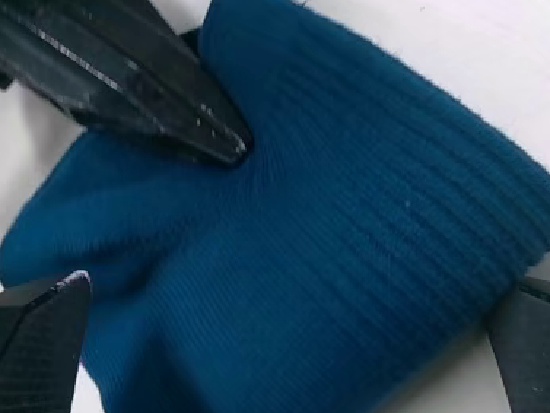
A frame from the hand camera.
**What's the distance to point <174, 296> from the camera position?
A: 0.116 m B: 0.083 m**
A

**is point <114, 2> closer than 0.2 m to the camera
A: Yes B: No**
A

**Taking depth into account, what's the distance between point <288, 60> and point <114, 2>?
A: 0.041 m B: 0.009 m C: 0.019 m**
A

**Please tell me the depth of point <177, 365> as seen from the camera.
A: 0.214 m B: 0.109 m**
B

